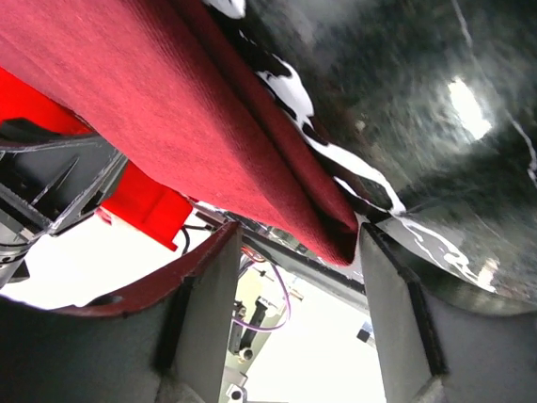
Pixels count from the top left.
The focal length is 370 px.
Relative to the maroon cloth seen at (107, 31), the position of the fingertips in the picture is lower.
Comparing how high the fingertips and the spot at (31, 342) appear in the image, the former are higher.
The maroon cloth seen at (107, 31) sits 9 centimetres from the gripper's fingertips.
